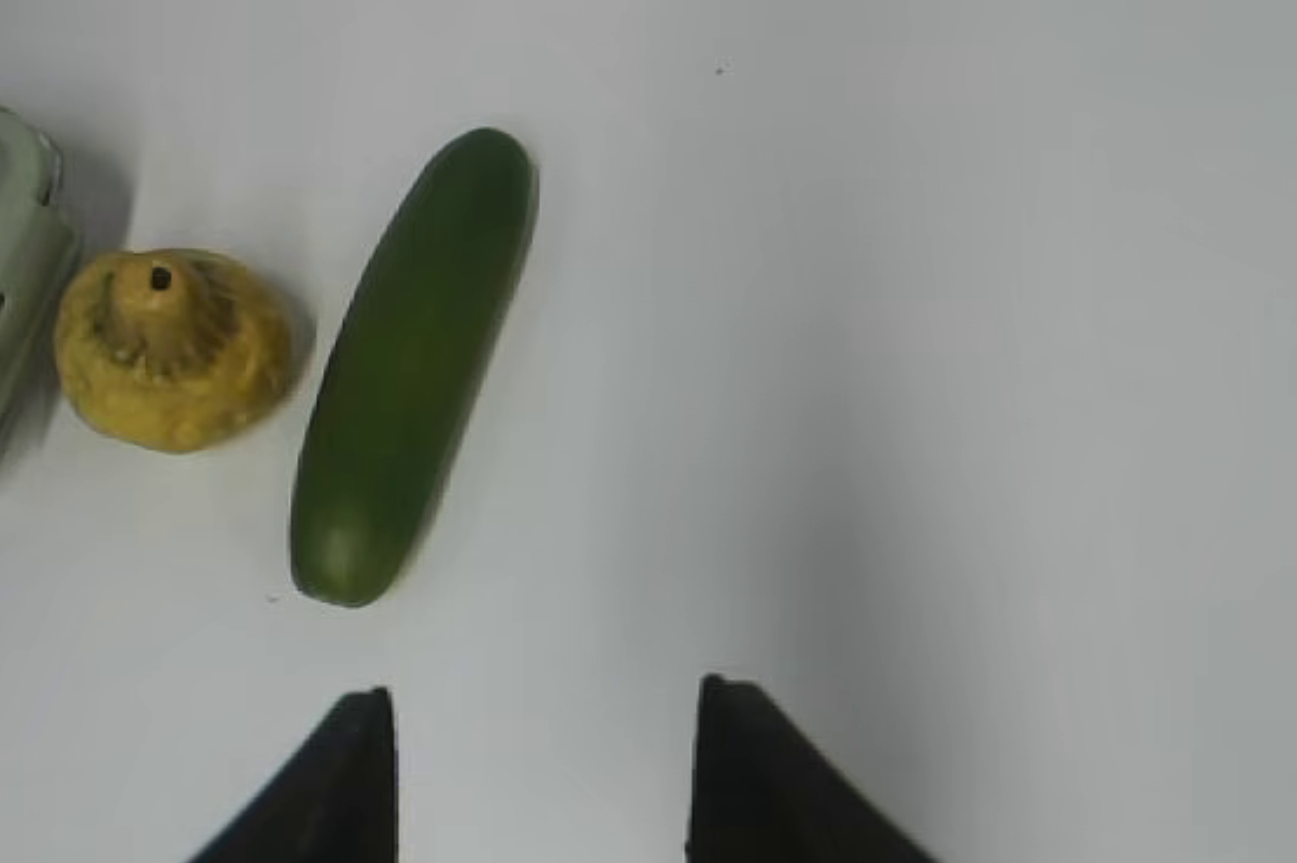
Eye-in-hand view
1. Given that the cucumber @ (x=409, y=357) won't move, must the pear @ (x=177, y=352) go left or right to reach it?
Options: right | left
right
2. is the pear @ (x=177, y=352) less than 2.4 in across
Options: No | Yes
No
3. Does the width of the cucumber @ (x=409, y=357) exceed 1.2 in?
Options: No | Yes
Yes
